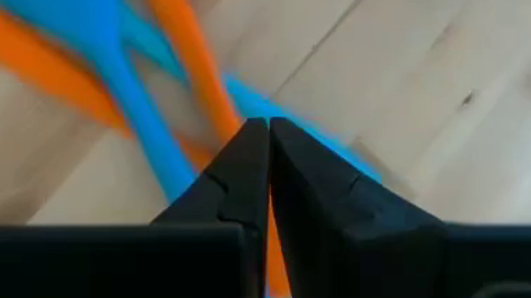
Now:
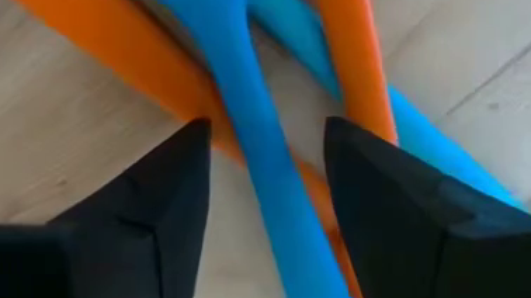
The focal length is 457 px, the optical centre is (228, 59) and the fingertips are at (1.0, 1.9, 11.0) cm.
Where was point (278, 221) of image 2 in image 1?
[166, 173]
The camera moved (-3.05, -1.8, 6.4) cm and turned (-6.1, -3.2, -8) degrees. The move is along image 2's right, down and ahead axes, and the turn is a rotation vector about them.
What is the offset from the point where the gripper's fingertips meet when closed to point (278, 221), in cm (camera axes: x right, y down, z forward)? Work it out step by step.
In image 1: (166, 173)
Lens distortion: small
With the camera's turn undone = (166, 173) rotated by (6.1, 3.2, 8) degrees = (181, 114)
Parallax in y = 114 - 221 = -107 px
Pixels from centre = 114 - 59 = 55 px
Depth = (focal length × move down - pixels from centre × move ahead) / parallax = (457 × (-1.8) - 55 × 6.4) / (-107) = (-822.6 - 352) / (-107) = -1174.6 / (-107) = 11.0 cm
Right of the camera = (x - centre x) × depth / focal length = (278 - 228) × 11.0 / 457 = 1.2 cm
Down from the camera = (y - centre y) × depth / focal length = (221 - 59) × 11.0 / 457 = 3.9 cm
From the fingertips = (right, down, depth) - fingertips = (1.2, 3.9, 11.0) - (1.0, 1.9, 11.0) = (0.2, 2.0, 0.0) cm
Between the fingers? no
